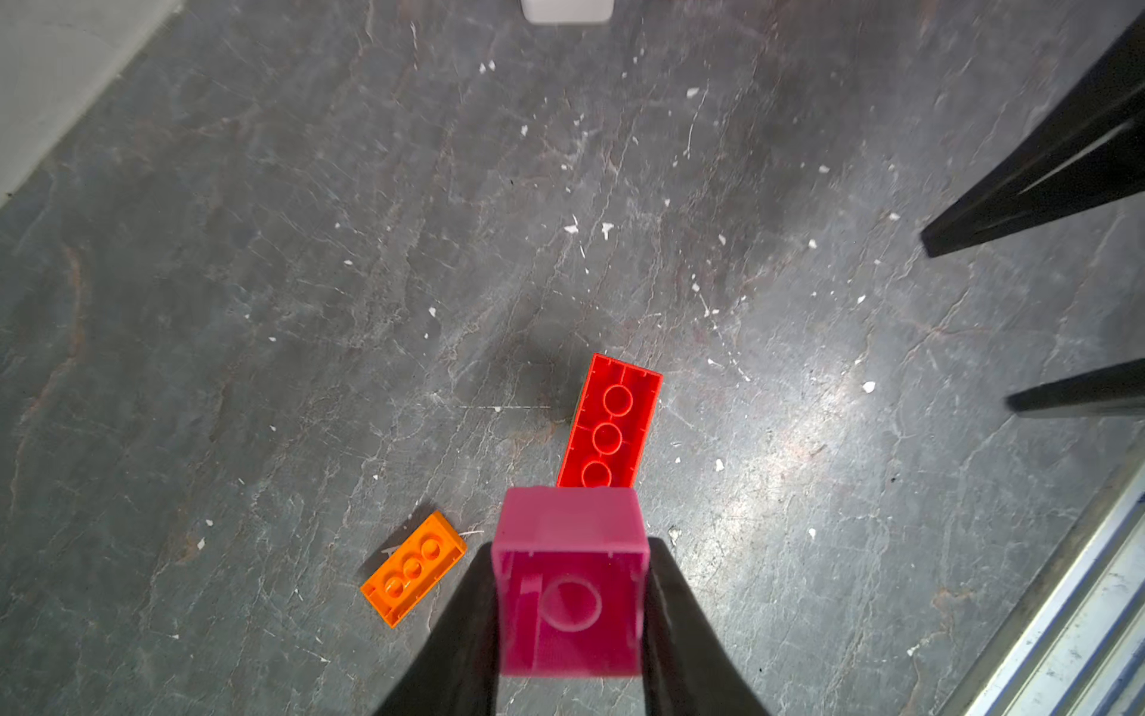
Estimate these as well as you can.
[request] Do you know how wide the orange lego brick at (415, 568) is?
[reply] 32 millimeters.
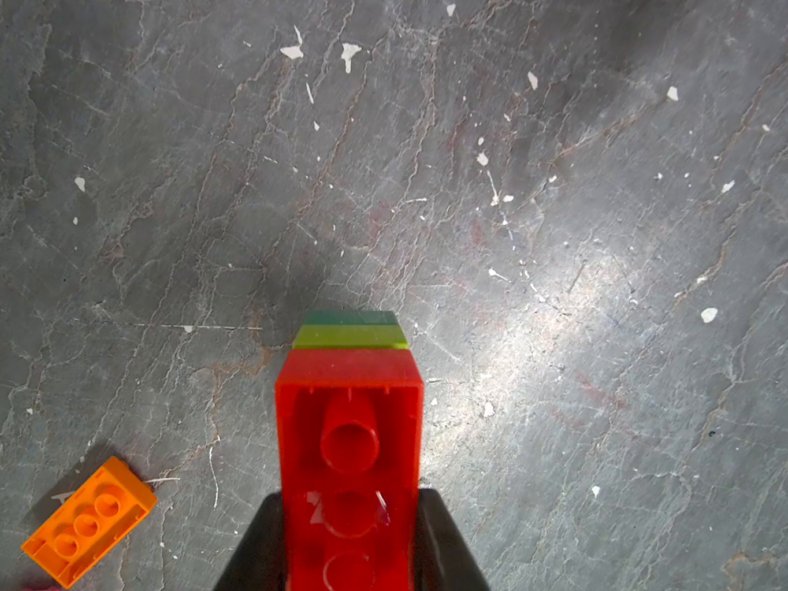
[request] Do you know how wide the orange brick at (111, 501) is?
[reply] 31 millimeters.
